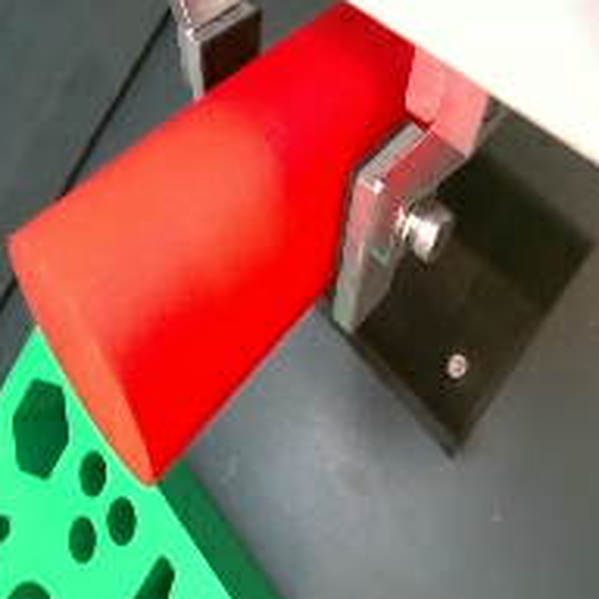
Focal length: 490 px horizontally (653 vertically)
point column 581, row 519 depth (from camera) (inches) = 10.5
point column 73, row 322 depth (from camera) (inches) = 3.7
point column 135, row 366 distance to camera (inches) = 3.7
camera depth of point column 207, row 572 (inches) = 10.6
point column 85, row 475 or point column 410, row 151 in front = point column 410, row 151
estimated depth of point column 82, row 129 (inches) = 15.4
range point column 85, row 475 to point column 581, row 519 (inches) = 11.5
